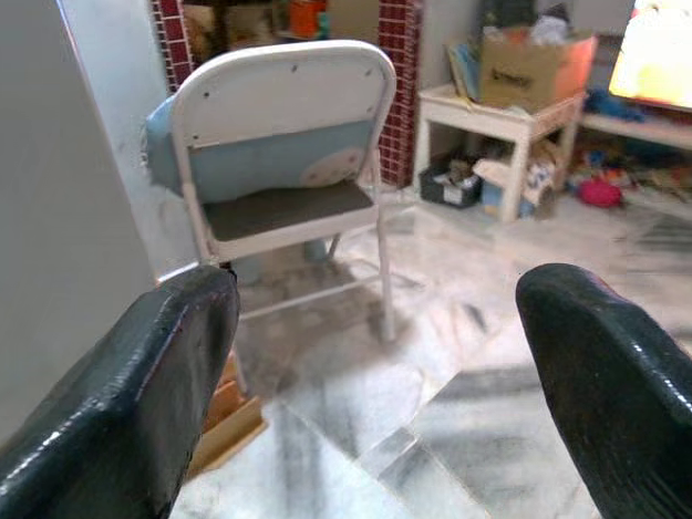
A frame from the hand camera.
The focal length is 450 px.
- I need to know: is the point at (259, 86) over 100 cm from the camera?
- nope
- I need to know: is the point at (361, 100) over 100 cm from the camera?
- nope
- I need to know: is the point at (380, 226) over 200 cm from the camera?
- nope
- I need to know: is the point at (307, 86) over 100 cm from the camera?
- nope
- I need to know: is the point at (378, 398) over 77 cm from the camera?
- yep
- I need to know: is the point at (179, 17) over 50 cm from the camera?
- yep
